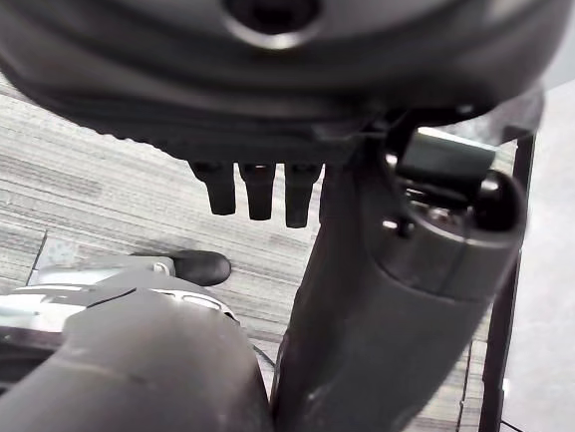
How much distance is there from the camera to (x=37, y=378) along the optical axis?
72 mm

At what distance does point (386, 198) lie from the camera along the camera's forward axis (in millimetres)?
54

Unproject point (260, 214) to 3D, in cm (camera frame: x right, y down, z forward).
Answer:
(-1.7, -0.1, 19.2)

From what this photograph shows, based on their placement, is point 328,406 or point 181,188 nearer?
point 328,406

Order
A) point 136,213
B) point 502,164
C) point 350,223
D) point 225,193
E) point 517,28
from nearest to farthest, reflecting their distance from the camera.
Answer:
point 517,28
point 350,223
point 225,193
point 136,213
point 502,164

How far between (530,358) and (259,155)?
0.897 meters

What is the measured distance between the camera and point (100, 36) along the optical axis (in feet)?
0.140

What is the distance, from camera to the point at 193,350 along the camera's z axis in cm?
9.3

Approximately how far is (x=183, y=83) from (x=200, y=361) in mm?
77

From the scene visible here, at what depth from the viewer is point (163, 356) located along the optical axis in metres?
0.085

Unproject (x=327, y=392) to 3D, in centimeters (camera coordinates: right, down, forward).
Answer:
(0.9, 4.1, 7.0)

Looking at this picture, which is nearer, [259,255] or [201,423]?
[201,423]

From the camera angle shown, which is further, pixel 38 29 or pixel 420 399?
pixel 420 399

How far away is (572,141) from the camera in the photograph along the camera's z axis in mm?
722

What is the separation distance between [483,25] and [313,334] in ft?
0.217

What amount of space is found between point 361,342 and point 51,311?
0.381 ft

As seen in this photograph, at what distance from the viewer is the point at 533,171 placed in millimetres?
818

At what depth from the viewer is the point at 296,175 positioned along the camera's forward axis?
0.120 metres

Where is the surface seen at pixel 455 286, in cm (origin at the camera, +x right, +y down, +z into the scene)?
(2.9, 1.2, 5.1)

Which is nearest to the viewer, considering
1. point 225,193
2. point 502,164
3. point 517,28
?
point 517,28

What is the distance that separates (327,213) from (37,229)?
65.2 cm

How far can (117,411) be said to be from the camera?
6.5cm
